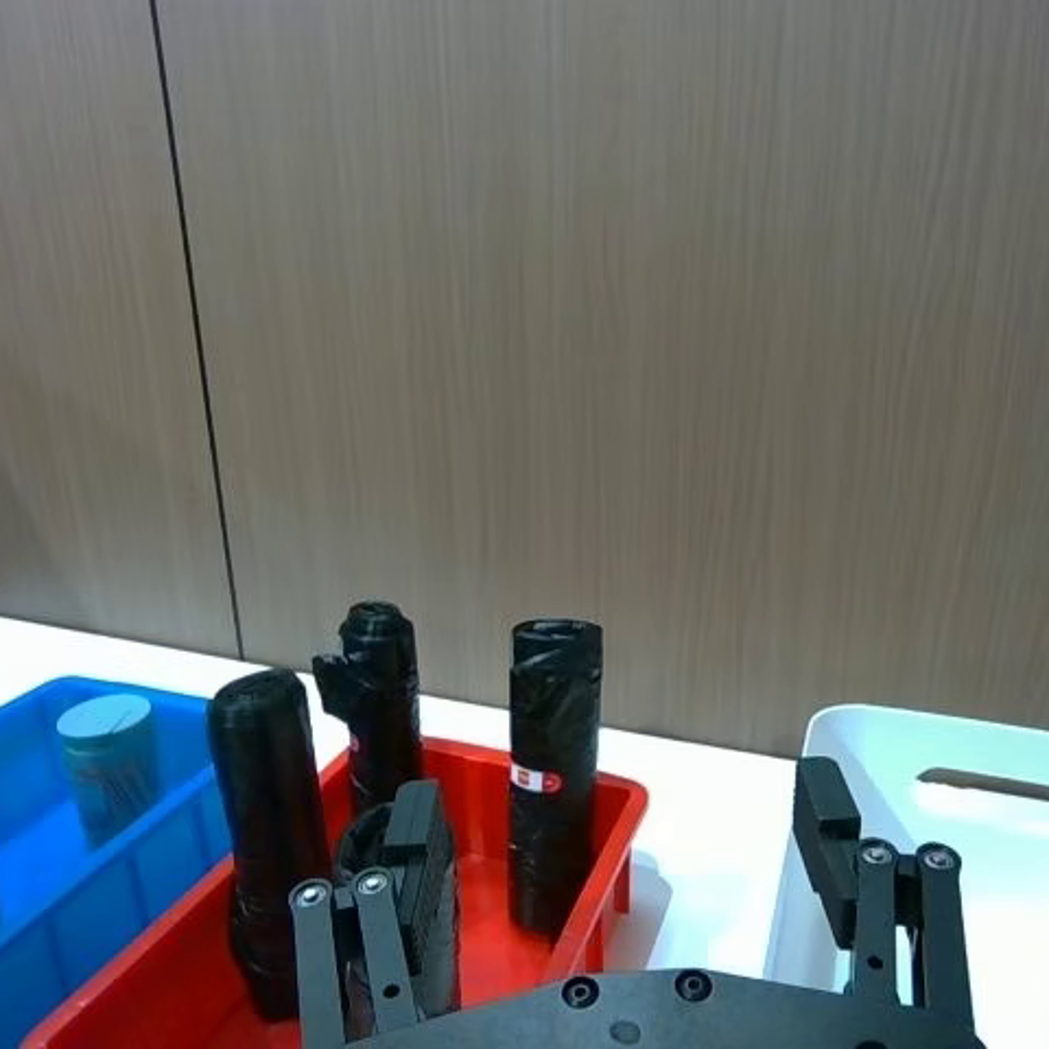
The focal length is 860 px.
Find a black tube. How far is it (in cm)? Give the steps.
Location: (256, 720)
Edges: (233, 849), (324, 839)
Size in the image = √((324 − 233)² + (849 − 839)²) = 92 px
True size ≈ 3.8 cm
Distance from the camera = focal length × true size ÷ size in the image = 860 × 3.8 ÷ 92 = 35.5 cm
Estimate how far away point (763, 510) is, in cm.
56.9
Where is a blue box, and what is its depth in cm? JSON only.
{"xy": [75, 901], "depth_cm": 38.8}
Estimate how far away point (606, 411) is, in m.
0.581
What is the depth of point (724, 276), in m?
0.532
